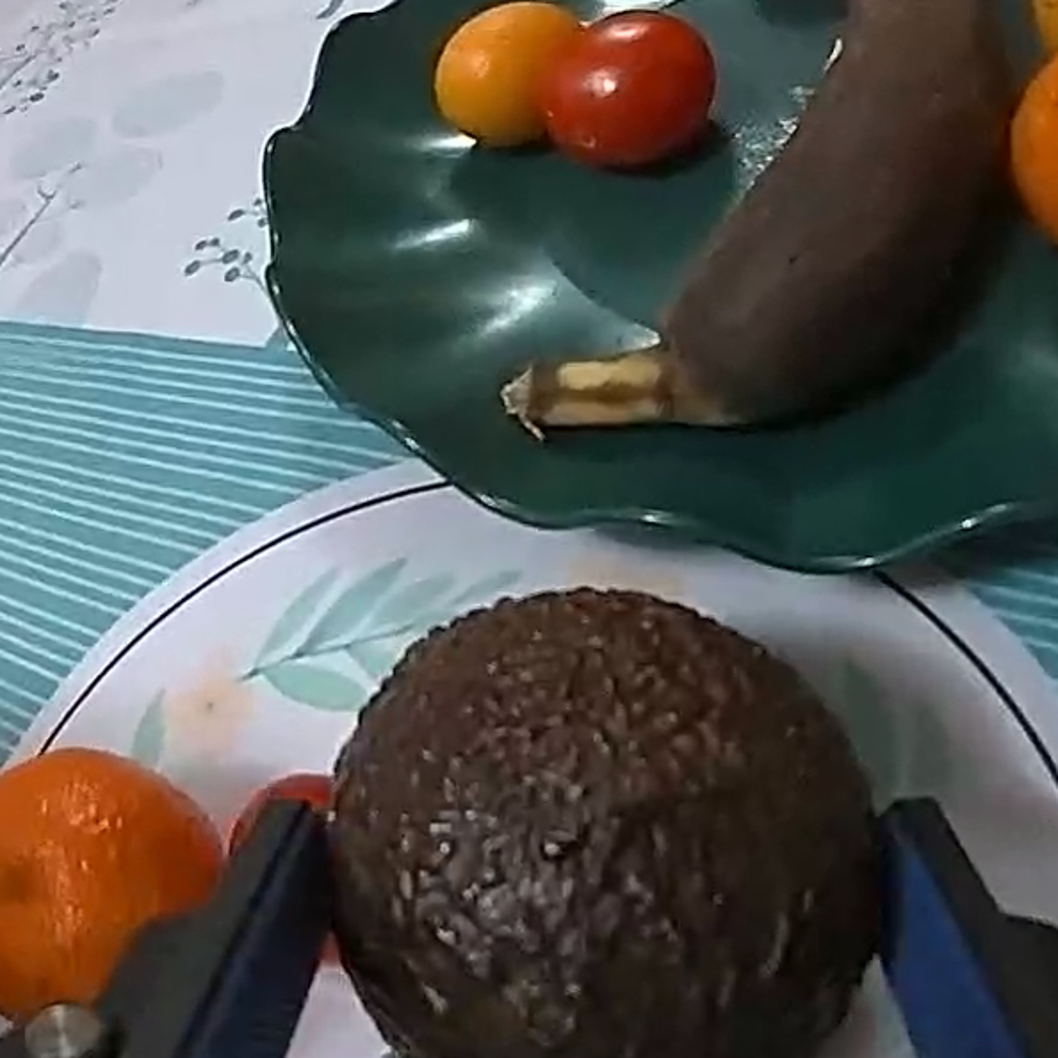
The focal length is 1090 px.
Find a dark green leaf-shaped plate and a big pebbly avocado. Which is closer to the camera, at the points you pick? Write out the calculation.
Dark green leaf-shaped plate: at (431, 268), depth ≈ 20.8 cm
Big pebbly avocado: at (610, 878), depth ≈ 9.3 cm
Compare the depths: 9.3 < 20.8
Closer: big pebbly avocado
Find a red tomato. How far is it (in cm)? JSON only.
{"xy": [629, 91], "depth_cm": 19.9}
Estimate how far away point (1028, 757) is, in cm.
14.1
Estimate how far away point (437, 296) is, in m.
0.202
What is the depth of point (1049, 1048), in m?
0.075
